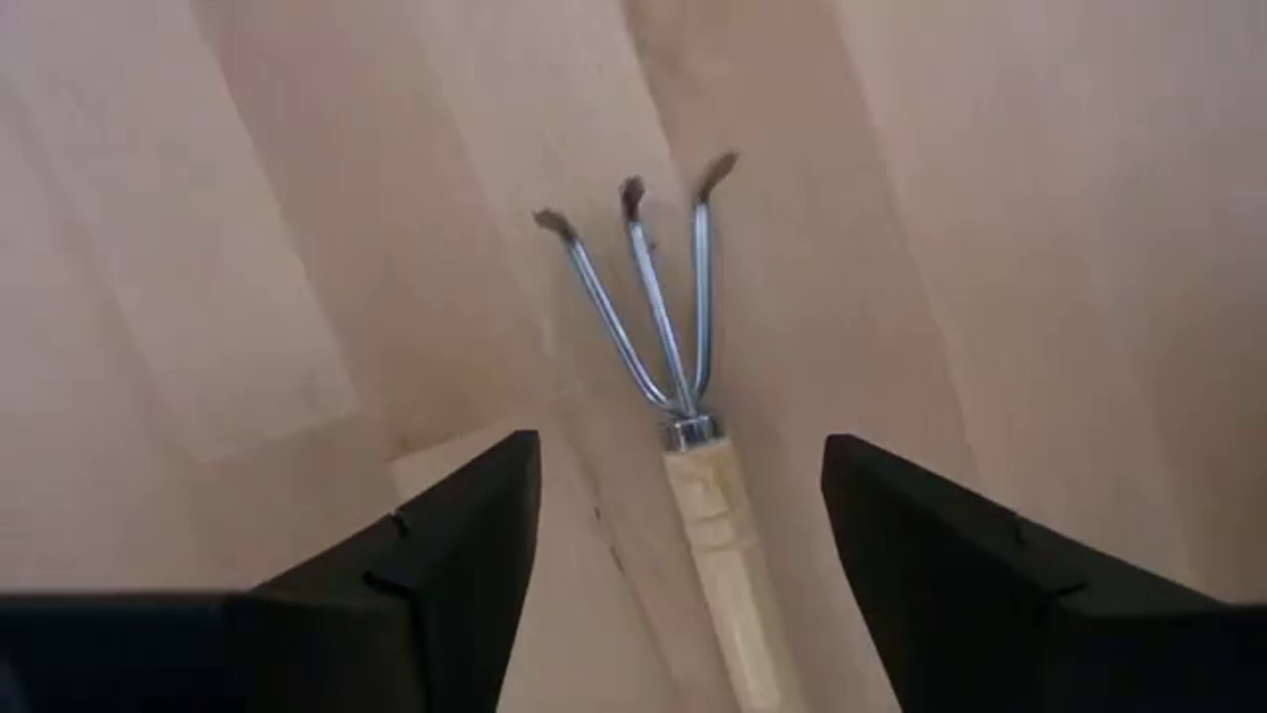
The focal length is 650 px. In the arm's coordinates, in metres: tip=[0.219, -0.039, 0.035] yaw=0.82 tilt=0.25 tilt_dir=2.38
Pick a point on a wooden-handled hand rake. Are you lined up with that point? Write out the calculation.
Wooden-handled hand rake: pixel (674, 399)
Going straight down, the gripper lands at: (674, 409)
Error right in the image ≈ -0.001 m
Error up in the image ≈ 0.002 m
Image right, in the arm's axes = (cos(yaw), sin(yaw)) = (cos(0.82), sin(0.82)) = (0.682, 0.731)
Image up, in the arm's axes = (-sin(yaw), cos(yaw)) = (-0.731, 0.682)
Move = error right × image right + error up × image up = -0.001 × (0.682, 0.731) + 0.002 × (-0.731, 0.682) = (-0.002, 0.001) m
Target = tip + move = (0.219, -0.039) + (-0.002, 0.001) = (0.217, -0.038) m
Length of the move = √((-0.002)² + 0.001²) = 0.002 m
Lined up (within 0.02 m)? 0.002 < 0.02, so yes
